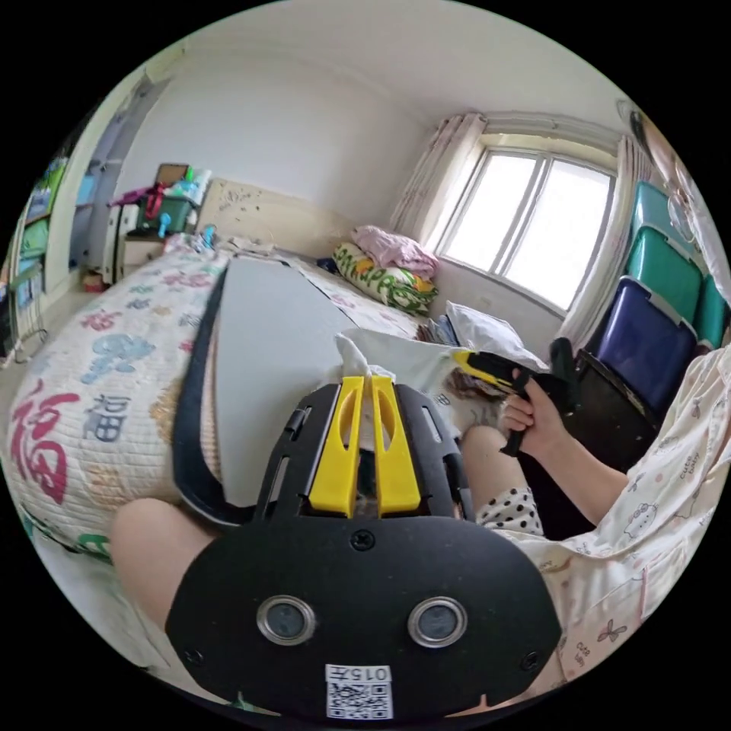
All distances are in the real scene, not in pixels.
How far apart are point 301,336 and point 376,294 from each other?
2.797 meters

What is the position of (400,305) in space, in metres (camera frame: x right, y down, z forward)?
(0.659, -1.305, 3.996)

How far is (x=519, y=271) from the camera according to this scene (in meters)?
3.264

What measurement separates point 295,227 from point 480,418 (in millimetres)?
5599

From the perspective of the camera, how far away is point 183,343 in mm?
867

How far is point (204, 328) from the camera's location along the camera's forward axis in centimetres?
99.4

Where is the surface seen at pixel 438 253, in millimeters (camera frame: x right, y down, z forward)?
(1763, -2945, 4669)

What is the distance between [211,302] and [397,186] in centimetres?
615.5

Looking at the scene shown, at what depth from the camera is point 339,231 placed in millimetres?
4971

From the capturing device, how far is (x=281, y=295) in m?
1.869

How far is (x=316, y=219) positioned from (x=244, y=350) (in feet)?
17.159

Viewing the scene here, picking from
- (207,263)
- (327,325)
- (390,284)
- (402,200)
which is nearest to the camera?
(327,325)

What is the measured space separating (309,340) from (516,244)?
14.824ft

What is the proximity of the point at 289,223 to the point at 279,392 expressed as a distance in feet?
17.507

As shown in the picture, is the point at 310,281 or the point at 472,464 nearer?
the point at 472,464

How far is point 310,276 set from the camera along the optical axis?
134.38 inches

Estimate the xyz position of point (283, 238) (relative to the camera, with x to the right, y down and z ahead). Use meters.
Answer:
(-2.057, -3.342, 4.498)

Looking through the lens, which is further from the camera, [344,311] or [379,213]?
[379,213]

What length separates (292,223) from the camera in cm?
436.6

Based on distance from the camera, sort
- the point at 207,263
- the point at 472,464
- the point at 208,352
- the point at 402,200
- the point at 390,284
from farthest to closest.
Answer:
the point at 402,200 > the point at 390,284 > the point at 207,263 > the point at 472,464 > the point at 208,352

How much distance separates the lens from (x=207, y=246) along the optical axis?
2.935m

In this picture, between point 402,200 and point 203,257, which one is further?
point 402,200

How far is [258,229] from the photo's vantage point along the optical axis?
4078 mm
